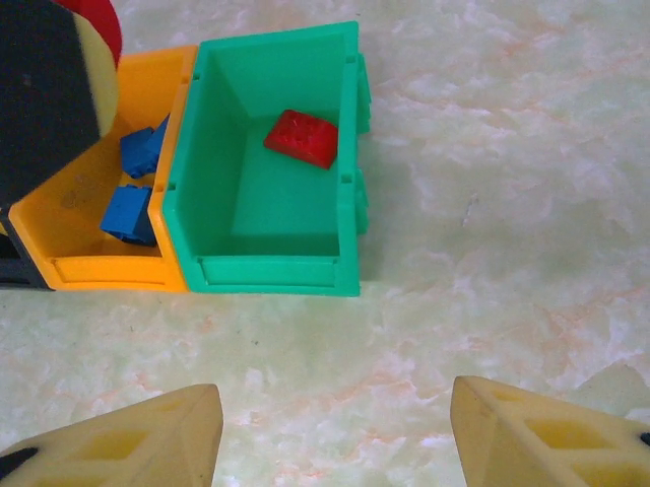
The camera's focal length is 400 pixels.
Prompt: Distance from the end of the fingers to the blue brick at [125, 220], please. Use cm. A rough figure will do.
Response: 27 centimeters.

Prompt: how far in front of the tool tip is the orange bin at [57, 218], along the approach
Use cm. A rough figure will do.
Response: 21 centimeters.

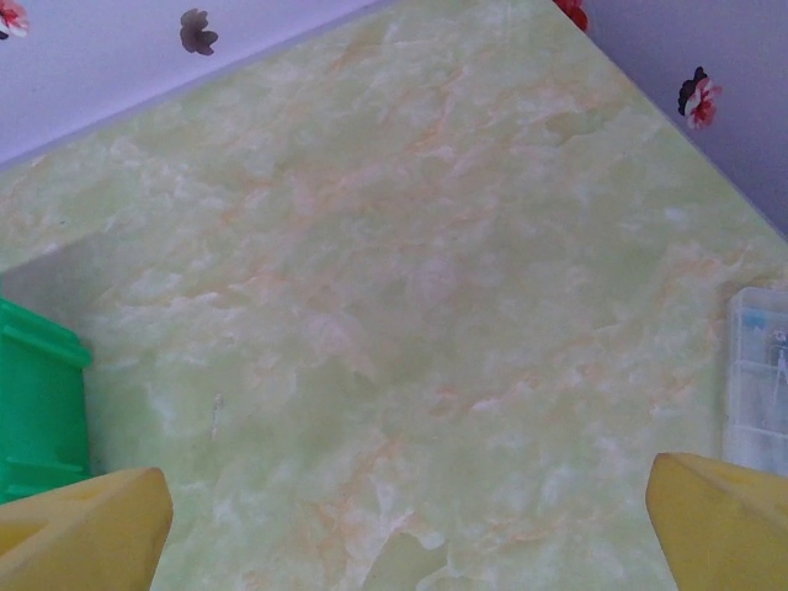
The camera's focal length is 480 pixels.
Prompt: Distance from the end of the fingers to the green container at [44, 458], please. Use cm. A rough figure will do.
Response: 26 centimeters.

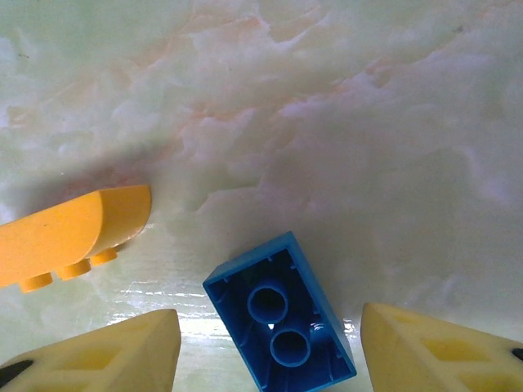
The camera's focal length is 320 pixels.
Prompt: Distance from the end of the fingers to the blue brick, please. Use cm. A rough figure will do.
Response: 2 centimeters.

